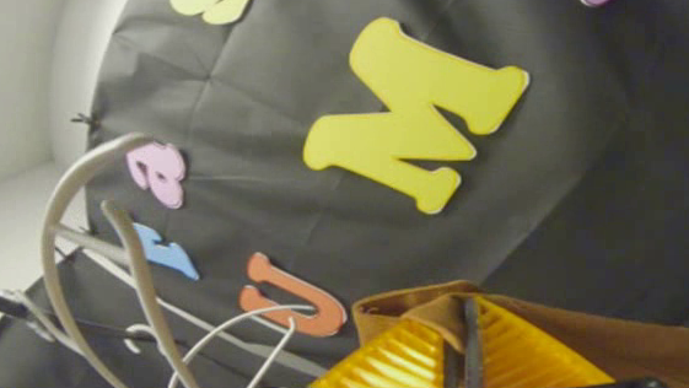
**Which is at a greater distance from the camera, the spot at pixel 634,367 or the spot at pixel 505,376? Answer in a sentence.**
The more distant is the spot at pixel 634,367.

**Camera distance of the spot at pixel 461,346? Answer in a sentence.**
The camera is 10.6 cm from the spot at pixel 461,346.

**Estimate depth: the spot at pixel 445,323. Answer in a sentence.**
Its depth is about 11.8 cm.

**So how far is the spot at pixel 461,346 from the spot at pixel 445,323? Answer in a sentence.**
My estimate is 1.3 cm.

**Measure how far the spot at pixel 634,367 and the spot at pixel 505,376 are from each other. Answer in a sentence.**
They're about 9.0 cm apart.

